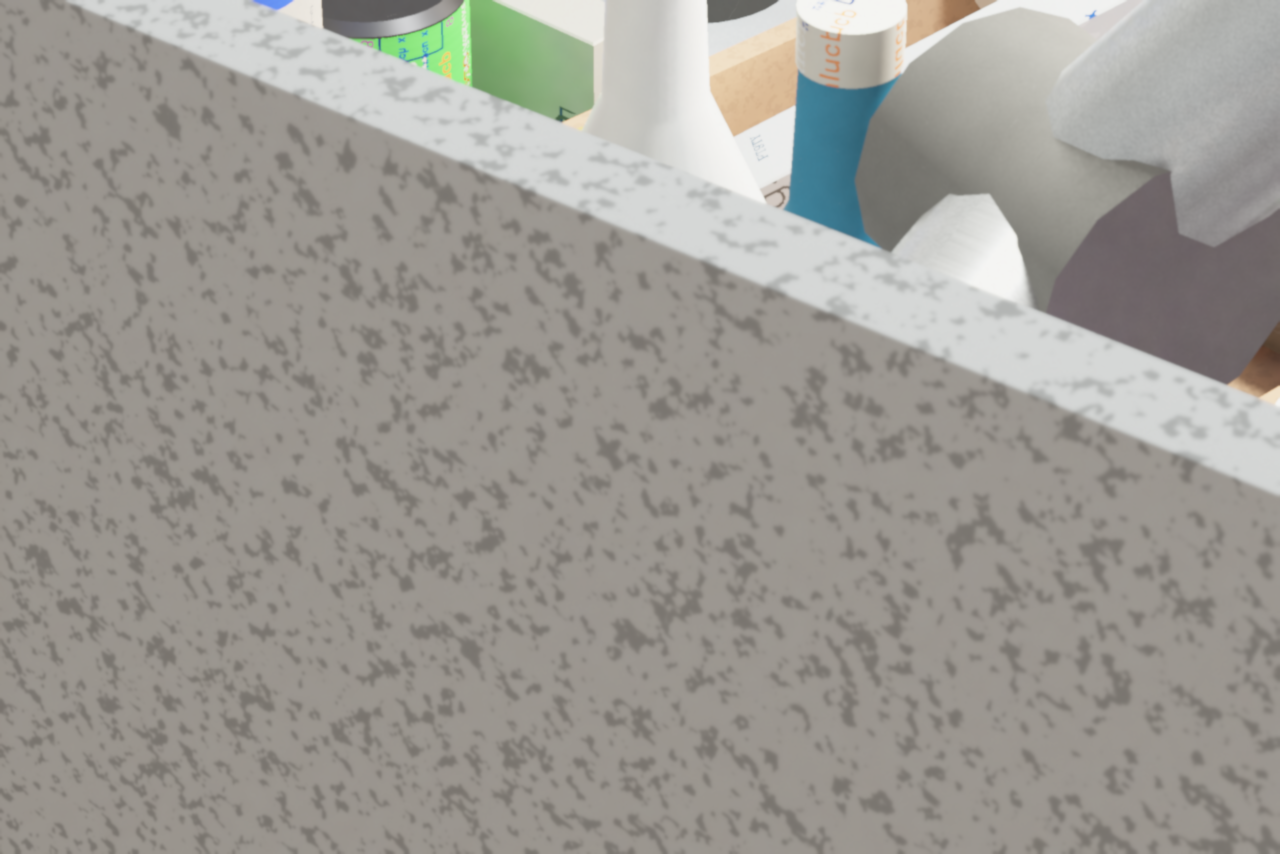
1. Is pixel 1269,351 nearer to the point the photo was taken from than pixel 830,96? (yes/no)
no
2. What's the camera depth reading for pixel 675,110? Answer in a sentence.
The distance between the lens and pixel 675,110 is 113.2 centimetres.
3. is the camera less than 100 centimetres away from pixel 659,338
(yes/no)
yes
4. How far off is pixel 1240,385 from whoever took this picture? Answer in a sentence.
The z-distance from the camera to pixel 1240,385 is 142.8 centimetres.
